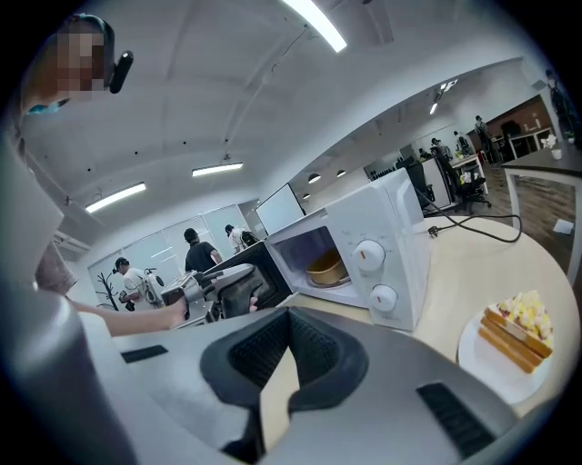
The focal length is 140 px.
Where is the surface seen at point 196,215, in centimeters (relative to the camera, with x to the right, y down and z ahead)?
(-253.1, -56.7, 324.2)

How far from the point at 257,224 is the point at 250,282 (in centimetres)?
410.4

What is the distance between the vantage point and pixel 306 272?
534 mm

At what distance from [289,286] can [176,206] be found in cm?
408.5

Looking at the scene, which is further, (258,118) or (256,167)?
(256,167)

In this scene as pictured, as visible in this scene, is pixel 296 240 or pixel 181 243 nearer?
pixel 296 240

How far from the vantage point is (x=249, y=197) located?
433.3 cm

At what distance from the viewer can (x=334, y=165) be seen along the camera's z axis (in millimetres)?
3667

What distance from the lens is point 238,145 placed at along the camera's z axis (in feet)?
10.494

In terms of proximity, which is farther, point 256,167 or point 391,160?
point 256,167

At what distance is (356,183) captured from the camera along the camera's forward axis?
3575 mm

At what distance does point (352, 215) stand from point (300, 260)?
412mm

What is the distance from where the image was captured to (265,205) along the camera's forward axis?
10.264ft

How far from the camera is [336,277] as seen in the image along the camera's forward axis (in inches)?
14.18

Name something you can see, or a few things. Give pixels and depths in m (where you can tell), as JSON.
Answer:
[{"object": "microwave", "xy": [372, 253], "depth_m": 0.151}, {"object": "container", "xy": [326, 270]}]

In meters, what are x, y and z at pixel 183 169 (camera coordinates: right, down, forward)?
(-2.677, -1.673, 2.686)

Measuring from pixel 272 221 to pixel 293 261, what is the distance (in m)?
2.673

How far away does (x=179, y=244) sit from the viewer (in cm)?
284.4
